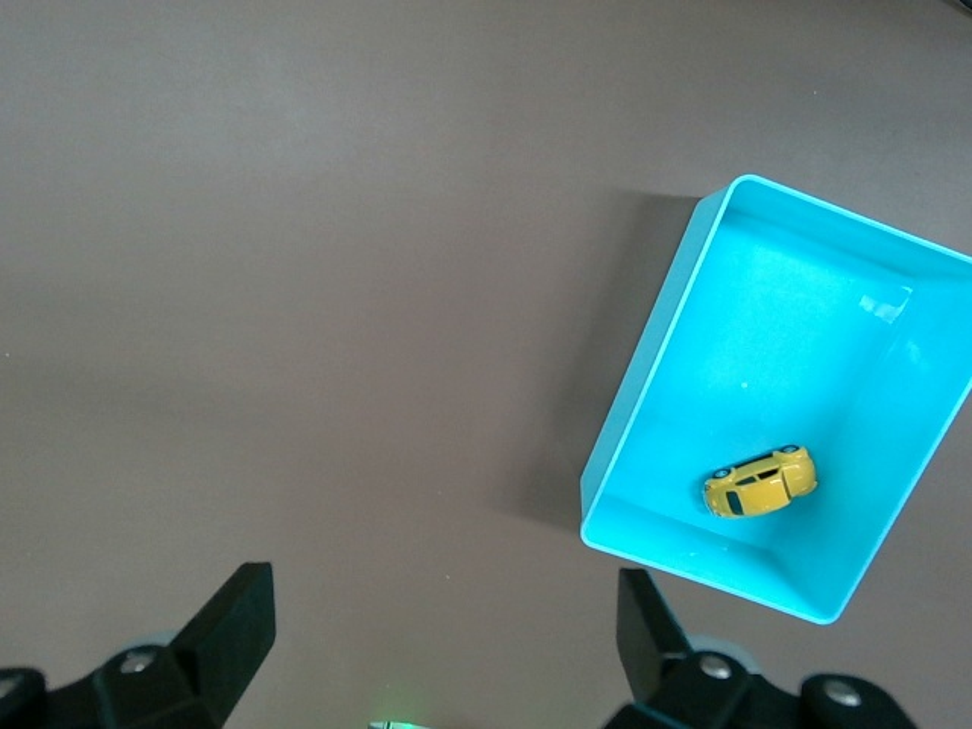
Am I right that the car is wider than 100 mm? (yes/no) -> No.
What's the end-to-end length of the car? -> About 105 mm.
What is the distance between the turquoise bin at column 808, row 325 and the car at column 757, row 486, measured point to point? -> About 160 mm.
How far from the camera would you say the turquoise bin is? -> About 552 mm.
